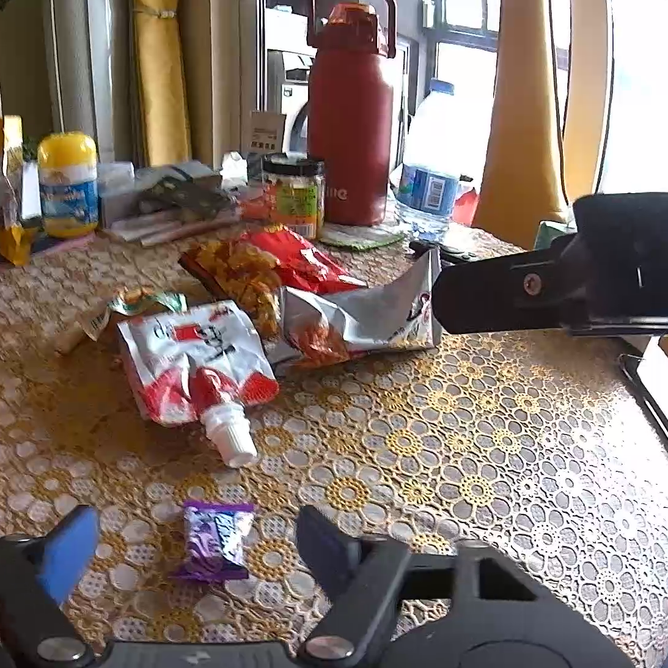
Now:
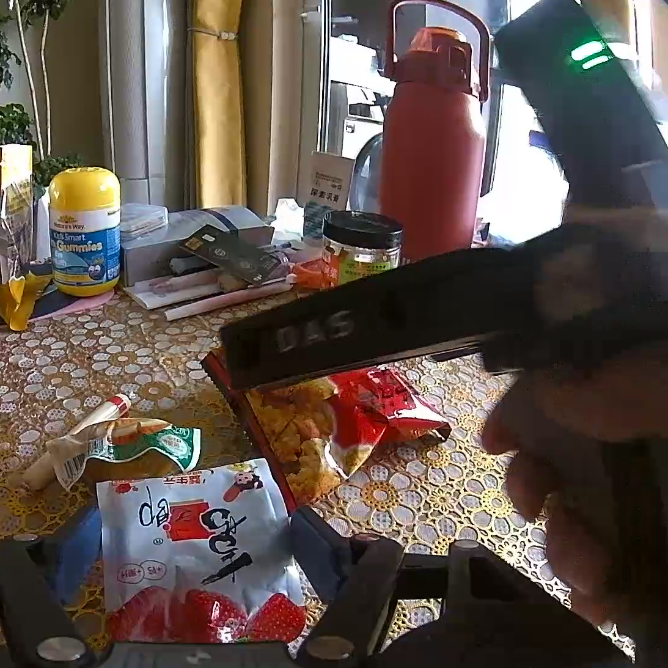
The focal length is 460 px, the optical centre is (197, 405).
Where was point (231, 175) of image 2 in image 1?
[177, 143]
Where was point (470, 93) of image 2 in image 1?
[378, 53]
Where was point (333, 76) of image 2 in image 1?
[269, 45]
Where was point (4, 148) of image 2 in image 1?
[5, 119]
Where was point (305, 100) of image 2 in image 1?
[244, 69]
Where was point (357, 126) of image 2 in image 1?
[295, 90]
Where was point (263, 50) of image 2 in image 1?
[201, 25]
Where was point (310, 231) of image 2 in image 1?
[253, 176]
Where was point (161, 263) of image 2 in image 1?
[132, 207]
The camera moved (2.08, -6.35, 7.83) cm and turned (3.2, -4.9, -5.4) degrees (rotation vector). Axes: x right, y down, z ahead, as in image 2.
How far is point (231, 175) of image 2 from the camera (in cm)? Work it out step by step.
Match in image 1: (177, 143)
Lens distortion: too large to triangulate
Estimated depth ~ 135.5 cm
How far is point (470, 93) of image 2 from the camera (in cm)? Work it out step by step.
Match in image 1: (378, 53)
Lens distortion: too large to triangulate
Estimated depth ~ 26.1 cm
